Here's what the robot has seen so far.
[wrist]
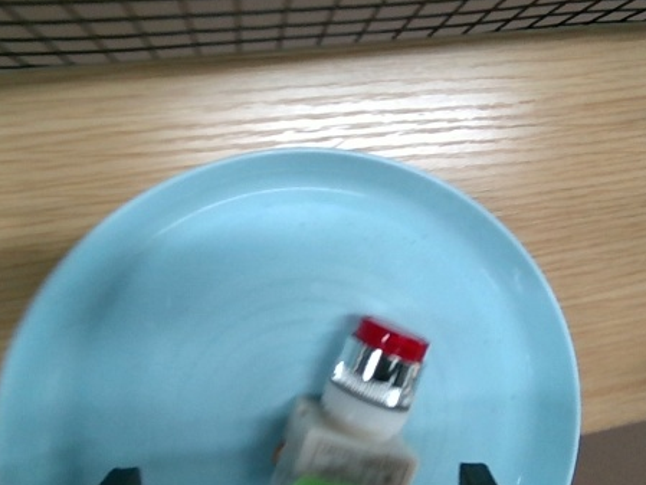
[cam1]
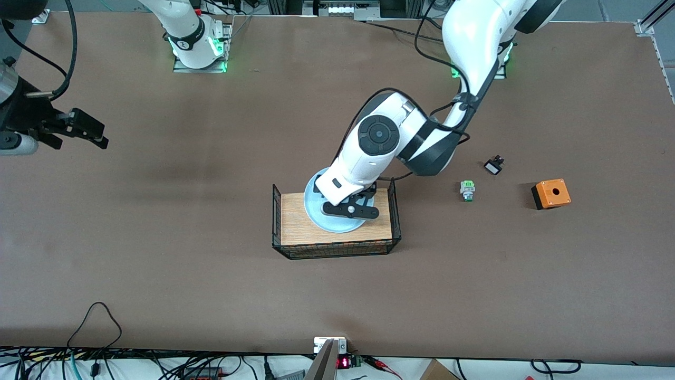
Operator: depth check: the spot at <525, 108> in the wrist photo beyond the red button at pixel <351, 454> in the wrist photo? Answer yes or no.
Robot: yes
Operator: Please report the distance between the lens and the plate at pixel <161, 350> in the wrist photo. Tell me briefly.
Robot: 18.1 centimetres or so.
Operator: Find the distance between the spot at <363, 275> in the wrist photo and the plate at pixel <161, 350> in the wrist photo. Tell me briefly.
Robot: Straight line: 7.1 centimetres.
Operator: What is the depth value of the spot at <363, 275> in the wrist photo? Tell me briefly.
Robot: About 19.2 centimetres.
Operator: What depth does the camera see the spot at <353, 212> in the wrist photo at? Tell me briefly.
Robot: Roughly 18.9 centimetres.
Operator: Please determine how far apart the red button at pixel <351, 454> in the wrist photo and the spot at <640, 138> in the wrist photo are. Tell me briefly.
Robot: Somewhere around 16.3 centimetres.
